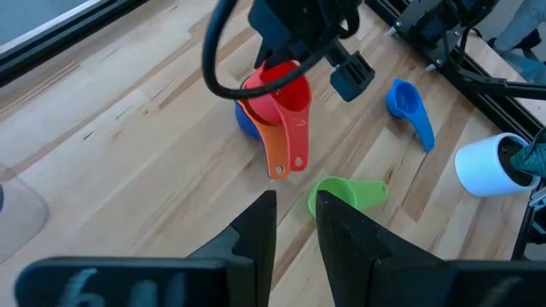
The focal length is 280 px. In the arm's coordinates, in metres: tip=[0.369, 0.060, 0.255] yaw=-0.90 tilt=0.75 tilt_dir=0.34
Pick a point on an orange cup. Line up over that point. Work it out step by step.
Orange cup: pixel (281, 145)
Spot straight below the gripper: (223, 240)
Offset right in the image: about 0.058 m
Offset up in the image: about 0.112 m
Image right, in the arm's axes = (cos(yaw), sin(yaw)) = (cos(-0.90), sin(-0.90)) = (0.622, -0.783)
Image up, in the arm's axes = (-sin(yaw), cos(yaw)) = (0.783, 0.622)
Move = offset right * image right + offset up * image up = 0.058 * (0.622, -0.783) + 0.112 * (0.783, 0.622) = (0.124, 0.024) m
New position = tip + move = (0.369, 0.060) + (0.124, 0.024) = (0.493, 0.084) m
Distance to move = sqrt(0.124^2 + 0.024^2) = 0.126 m
Lined up before the move (within 0.02 m)? 0.126 >= 0.02, so no
